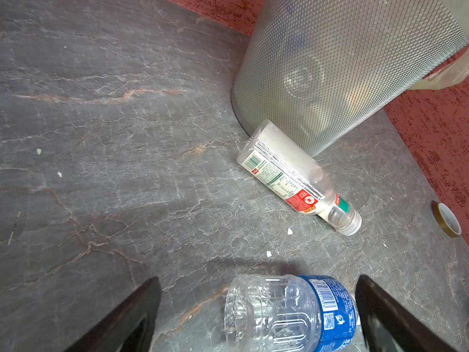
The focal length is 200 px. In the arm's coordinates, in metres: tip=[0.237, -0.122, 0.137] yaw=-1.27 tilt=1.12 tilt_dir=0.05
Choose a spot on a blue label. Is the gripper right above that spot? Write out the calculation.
Blue label: pixel (333, 296)
Going straight down, the gripper lands at: (193, 304)
Gap right in the picture ≈ 0.121 m
Gap up in the picture ≈ 0.005 m
Picture right, in the arm's axes = (cos(yaw), sin(yaw)) = (cos(-1.27), sin(-1.27)) = (0.296, -0.955)
Picture up, in the arm's axes = (-sin(yaw), cos(yaw)) = (0.955, 0.296)
Move = gap right * picture right + gap up * picture up = 0.121 * (0.296, -0.955) + 0.005 * (0.955, 0.296) = (0.041, -0.114) m
Goal = tip + move = (0.237, -0.122) + (0.041, -0.114) = (0.278, -0.236) m
Length of the move = sqrt(0.041^2 + (-0.114)^2) = 0.121 m
Lined up (within 0.02 m)? 0.121 >= 0.02, so no
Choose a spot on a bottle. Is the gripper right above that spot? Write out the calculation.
Bottle: pixel (270, 156)
Going straight down, the gripper lands at: (193, 304)
Gap right in the picture ≈ 0.059 m
Gap up in the picture ≈ 0.148 m
Picture right, in the arm's axes = (cos(yaw), sin(yaw)) = (cos(-1.27), sin(-1.27)) = (0.296, -0.955)
Picture up, in the arm's axes = (-sin(yaw), cos(yaw)) = (0.955, 0.296)
Move = gap right * picture right + gap up * picture up = 0.059 * (0.296, -0.955) + 0.148 * (0.955, 0.296) = (0.159, -0.013) m
Goal = tip + move = (0.237, -0.122) + (0.159, -0.013) = (0.396, -0.135) m
Length of the move = sqrt(0.159^2 + (-0.013)^2) = 0.160 m
Lined up (within 0.02 m)? 0.160 >= 0.02, so no
